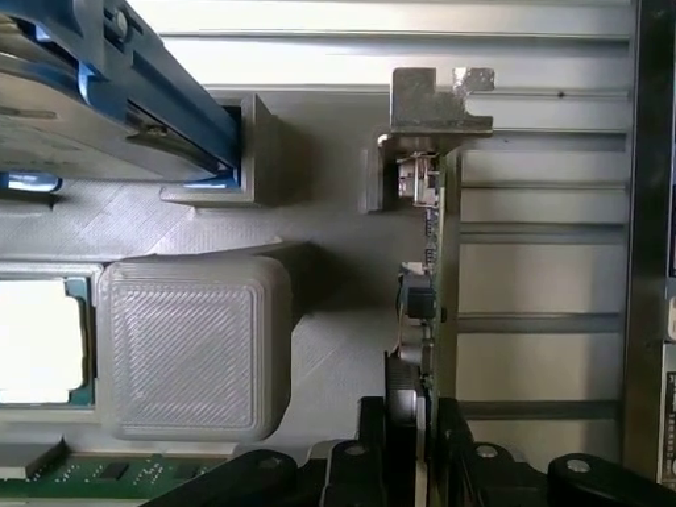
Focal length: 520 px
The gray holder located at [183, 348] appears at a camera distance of 7.7 cm.
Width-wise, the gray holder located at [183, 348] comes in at 2.9 cm.
